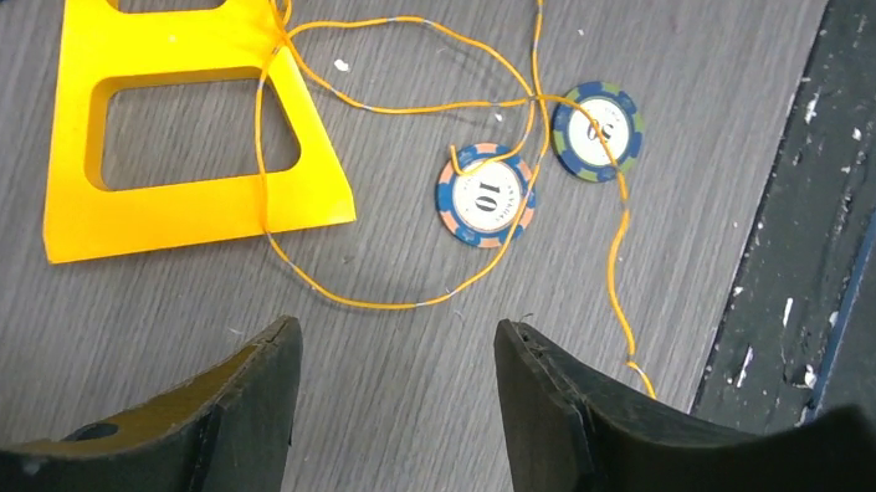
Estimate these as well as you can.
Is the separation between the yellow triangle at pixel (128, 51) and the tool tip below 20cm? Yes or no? Yes
